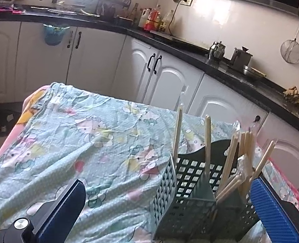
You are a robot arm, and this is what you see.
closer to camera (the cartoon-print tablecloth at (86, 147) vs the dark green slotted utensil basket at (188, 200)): The dark green slotted utensil basket.
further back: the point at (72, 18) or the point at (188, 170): The point at (72, 18).
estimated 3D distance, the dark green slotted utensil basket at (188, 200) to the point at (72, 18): 1417 mm.
